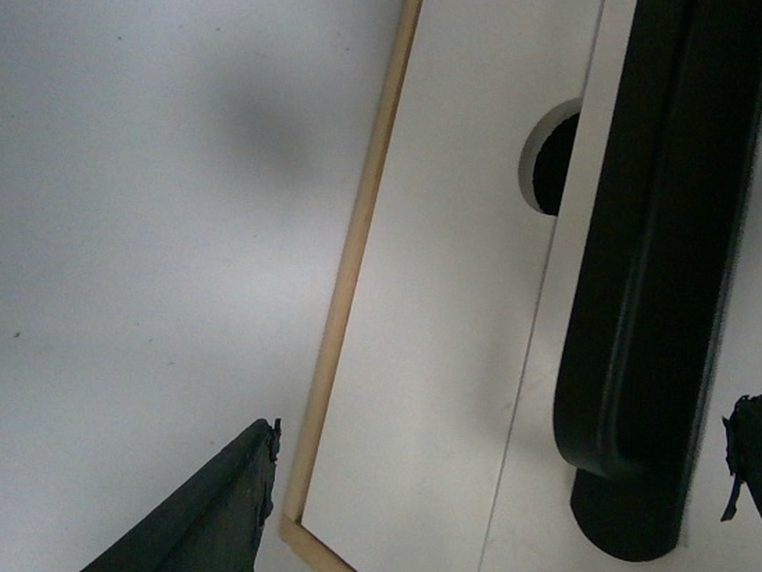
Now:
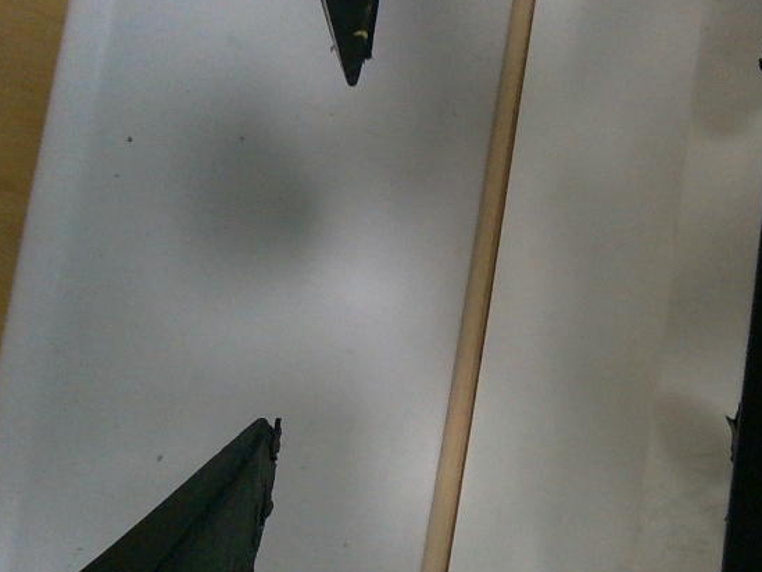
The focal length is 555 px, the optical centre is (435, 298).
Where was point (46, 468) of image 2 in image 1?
out of view
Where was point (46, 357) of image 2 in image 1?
out of view
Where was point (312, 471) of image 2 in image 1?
[154, 393]
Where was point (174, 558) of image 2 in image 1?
on the gripper
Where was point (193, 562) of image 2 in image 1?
on the gripper
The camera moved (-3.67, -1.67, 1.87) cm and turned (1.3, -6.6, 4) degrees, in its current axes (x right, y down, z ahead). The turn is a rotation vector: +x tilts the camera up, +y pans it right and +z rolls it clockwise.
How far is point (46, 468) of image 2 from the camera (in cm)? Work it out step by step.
In image 1: out of view, so can't triangulate
Depth by eye ≈ 16.6 cm
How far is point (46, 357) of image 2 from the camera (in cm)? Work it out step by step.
In image 1: out of view, so can't triangulate
Depth by eye ≈ 16.5 cm
